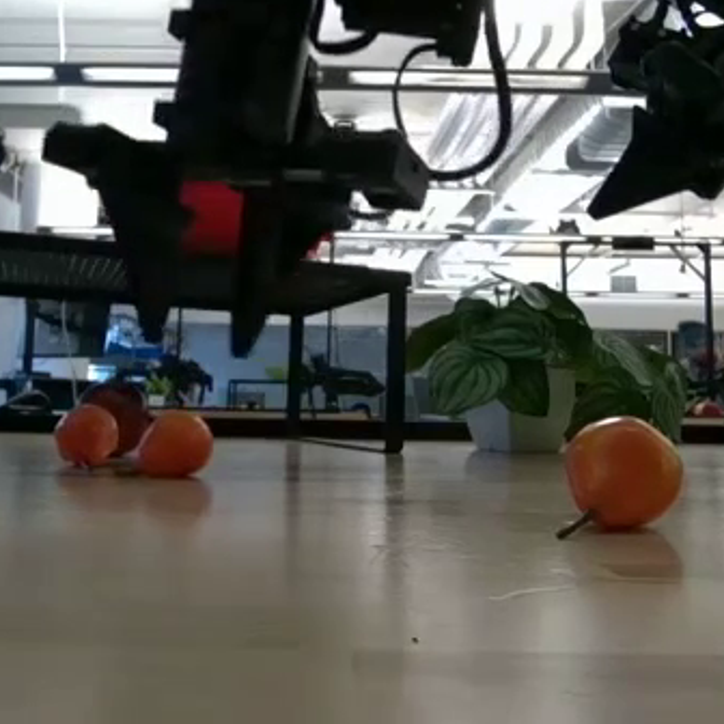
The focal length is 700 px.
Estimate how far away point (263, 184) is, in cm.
28.1
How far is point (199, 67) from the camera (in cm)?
30.1
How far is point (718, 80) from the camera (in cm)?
41.2
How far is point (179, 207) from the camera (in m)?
0.35
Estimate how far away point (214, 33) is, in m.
0.30
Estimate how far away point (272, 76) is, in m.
0.30
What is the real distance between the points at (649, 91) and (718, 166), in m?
0.08
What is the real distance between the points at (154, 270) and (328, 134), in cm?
10.9
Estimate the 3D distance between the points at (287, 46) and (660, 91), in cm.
35.8
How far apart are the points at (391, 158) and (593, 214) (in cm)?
32.1
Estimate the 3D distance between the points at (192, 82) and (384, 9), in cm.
9.0
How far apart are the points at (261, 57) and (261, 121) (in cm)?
2.7
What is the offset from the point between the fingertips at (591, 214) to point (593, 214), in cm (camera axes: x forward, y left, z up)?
-0.5, 0.0, -0.1
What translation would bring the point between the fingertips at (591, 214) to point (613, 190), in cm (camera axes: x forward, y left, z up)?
-1.5, -1.0, 1.5
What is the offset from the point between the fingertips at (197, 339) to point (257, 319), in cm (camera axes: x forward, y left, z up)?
-1.4, -2.9, 0.9
